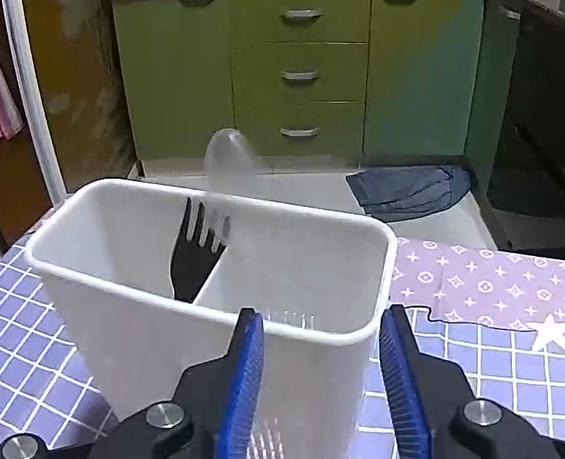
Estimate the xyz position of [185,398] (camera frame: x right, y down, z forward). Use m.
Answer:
(-0.019, 0.033, 0.090)

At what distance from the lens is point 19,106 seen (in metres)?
1.11

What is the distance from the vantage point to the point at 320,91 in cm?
163.6

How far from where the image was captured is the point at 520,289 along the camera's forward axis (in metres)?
0.36

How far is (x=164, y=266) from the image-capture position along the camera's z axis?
0.23 meters

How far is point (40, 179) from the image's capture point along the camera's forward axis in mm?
1244

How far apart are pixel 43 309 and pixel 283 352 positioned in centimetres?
29.6

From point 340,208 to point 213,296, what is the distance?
4.889ft

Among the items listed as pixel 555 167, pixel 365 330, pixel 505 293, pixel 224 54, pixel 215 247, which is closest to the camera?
pixel 365 330

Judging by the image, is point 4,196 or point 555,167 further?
point 4,196

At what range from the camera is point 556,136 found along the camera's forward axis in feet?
3.45

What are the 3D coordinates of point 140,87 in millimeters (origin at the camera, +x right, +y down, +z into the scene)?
(-518, -508, 1636)

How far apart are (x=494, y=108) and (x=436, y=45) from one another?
297 millimetres

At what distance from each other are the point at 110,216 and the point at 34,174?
119.6 centimetres

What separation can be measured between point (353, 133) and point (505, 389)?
1.53 meters

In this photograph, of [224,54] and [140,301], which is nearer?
[140,301]

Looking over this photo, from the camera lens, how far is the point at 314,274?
0.668 ft

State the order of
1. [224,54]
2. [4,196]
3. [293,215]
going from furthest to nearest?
[224,54] → [4,196] → [293,215]

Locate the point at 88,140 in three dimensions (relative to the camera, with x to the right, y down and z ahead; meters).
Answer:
(-0.615, -0.275, 1.415)

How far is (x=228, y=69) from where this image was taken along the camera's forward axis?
158.7 cm

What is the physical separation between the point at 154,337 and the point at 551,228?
120.1 cm

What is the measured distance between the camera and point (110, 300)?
16.7 centimetres

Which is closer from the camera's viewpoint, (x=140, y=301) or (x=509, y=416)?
(x=509, y=416)
